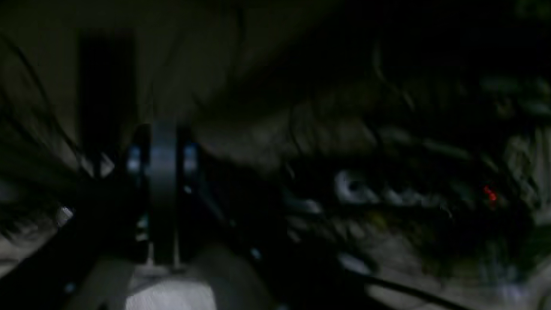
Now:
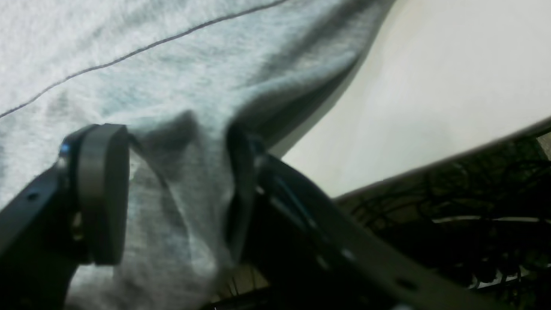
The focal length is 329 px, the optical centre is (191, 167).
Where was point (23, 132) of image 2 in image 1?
out of view
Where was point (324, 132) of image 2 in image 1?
out of view
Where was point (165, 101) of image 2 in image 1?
out of view
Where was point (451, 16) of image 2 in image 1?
out of view
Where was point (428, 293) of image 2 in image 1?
on the gripper
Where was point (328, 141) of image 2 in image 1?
out of view
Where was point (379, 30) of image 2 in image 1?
out of view
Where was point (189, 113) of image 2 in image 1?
out of view
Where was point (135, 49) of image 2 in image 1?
out of view
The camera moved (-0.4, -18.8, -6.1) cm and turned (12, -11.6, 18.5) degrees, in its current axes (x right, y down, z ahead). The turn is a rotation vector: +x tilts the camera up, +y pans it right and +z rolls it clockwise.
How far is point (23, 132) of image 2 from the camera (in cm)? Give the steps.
Match in image 1: out of view, so can't triangulate
Depth by eye ≈ 14.2 cm
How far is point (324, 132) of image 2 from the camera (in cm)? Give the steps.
Match in image 1: out of view, so can't triangulate
Depth by eye ≈ 11.5 cm
